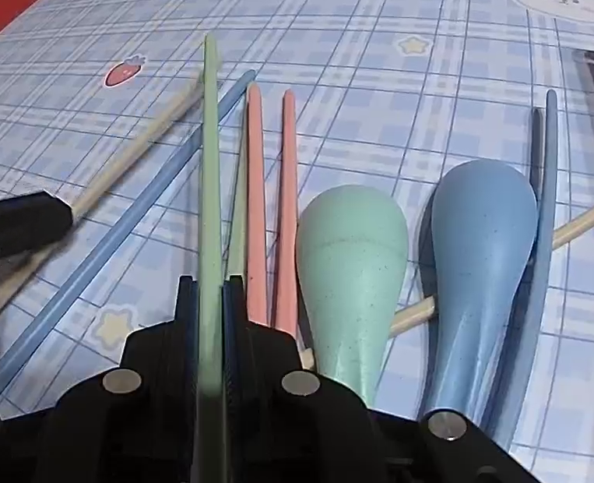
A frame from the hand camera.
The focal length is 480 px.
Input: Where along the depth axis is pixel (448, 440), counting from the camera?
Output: Approximately 7.2 cm
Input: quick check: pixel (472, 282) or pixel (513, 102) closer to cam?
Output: Pixel (472, 282)
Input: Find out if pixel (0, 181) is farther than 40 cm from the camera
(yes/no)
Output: No
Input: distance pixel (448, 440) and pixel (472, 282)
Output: Approximately 6.9 cm
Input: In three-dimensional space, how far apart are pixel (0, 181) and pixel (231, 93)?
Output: Approximately 13.9 cm
